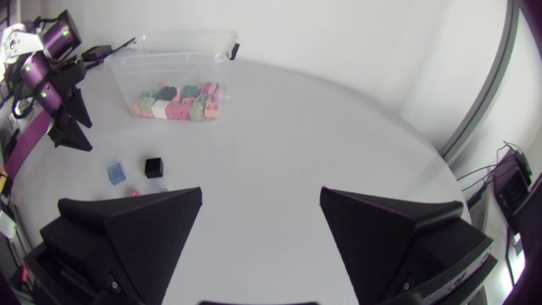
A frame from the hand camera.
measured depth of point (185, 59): 0.288 metres
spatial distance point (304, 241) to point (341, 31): 0.625 metres
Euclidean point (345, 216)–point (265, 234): 0.230 metres
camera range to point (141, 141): 0.371 metres
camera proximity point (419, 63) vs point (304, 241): Point (304, 241)
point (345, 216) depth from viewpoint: 0.075 metres
